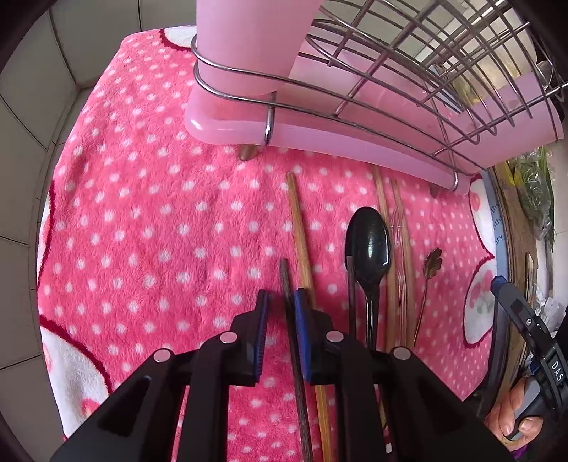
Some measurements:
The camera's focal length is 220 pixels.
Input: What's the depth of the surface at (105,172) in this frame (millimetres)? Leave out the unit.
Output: 107
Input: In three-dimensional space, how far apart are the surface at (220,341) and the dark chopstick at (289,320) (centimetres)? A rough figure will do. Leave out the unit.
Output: 6
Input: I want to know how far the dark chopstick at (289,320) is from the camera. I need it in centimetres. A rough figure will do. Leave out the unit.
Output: 12
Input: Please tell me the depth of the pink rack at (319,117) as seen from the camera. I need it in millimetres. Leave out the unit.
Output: 115
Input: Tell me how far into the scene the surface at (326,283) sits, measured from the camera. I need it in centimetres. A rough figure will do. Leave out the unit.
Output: 14
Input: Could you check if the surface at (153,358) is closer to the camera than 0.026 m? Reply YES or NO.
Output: NO
